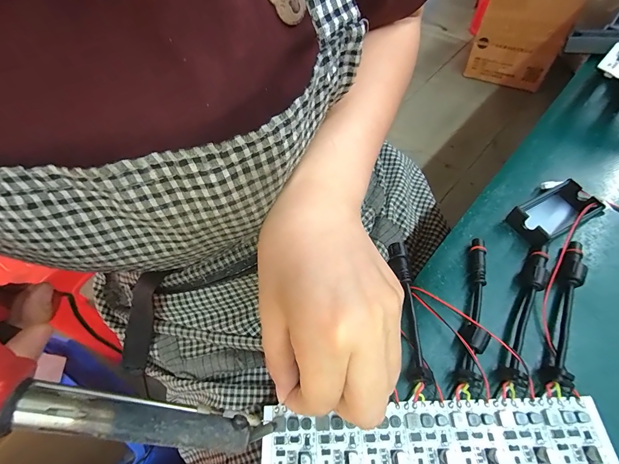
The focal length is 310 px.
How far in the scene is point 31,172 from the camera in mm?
122

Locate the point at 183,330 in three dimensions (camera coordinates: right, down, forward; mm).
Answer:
(-123, 96, 305)

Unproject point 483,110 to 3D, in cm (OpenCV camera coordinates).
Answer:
(73.2, -51.3, 131.8)

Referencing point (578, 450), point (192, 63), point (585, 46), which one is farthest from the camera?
point (585, 46)

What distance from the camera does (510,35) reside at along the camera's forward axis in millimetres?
1195

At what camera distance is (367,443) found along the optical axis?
6.38 inches

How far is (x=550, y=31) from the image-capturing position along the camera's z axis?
1.116m

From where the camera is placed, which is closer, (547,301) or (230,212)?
(230,212)

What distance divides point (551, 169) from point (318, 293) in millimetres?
240

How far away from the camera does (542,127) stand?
0.908ft

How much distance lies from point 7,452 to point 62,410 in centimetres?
87.2

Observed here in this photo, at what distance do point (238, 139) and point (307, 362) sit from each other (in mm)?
94

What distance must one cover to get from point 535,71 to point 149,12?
5.252 ft

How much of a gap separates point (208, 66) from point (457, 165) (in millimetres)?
1194

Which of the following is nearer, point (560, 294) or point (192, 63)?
point (192, 63)

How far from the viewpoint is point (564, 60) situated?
1.295 m

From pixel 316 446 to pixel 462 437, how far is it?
0.248 feet

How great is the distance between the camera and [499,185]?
0.795ft

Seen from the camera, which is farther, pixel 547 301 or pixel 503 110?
pixel 503 110

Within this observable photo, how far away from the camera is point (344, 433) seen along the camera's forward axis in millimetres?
165

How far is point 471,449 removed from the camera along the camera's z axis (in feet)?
0.516

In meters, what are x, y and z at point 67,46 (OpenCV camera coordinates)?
(-0.092, -0.071, 0.120)

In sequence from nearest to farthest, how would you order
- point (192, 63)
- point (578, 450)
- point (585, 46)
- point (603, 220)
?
point (192, 63), point (578, 450), point (603, 220), point (585, 46)
